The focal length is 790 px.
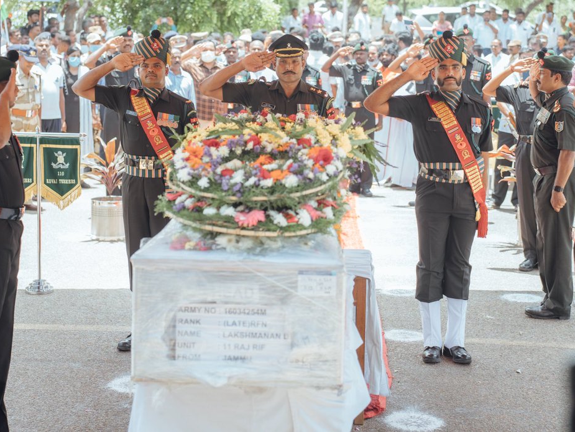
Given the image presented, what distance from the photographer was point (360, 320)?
4.26m

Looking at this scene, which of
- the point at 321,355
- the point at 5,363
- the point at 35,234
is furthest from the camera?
the point at 35,234

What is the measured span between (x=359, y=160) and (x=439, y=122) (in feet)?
4.05

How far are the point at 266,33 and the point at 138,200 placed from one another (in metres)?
13.7

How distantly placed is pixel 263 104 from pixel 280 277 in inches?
108

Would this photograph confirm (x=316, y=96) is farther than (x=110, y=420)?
Yes

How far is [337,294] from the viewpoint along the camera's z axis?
10.3 ft

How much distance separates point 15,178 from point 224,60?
38.5 feet

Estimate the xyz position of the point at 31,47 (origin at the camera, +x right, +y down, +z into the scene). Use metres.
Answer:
(-3.31, -2.17, 10.21)

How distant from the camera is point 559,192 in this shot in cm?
608

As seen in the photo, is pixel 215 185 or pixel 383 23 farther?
pixel 383 23

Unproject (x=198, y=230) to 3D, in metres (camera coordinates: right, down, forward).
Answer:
(-0.38, 0.06, 3.39)

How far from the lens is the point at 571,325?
6173 millimetres

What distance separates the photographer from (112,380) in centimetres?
487

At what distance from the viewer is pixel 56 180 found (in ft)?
25.6

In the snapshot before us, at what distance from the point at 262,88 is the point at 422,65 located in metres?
1.32

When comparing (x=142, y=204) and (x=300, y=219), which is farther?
(x=142, y=204)

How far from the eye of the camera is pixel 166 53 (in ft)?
17.5

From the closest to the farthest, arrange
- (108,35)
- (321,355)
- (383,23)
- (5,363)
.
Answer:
(321,355) → (5,363) → (108,35) → (383,23)

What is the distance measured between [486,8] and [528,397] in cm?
2062

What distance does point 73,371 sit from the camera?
197 inches

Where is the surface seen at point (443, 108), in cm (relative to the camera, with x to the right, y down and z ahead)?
(102, -70, 516)

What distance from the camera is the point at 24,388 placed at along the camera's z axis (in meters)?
4.69
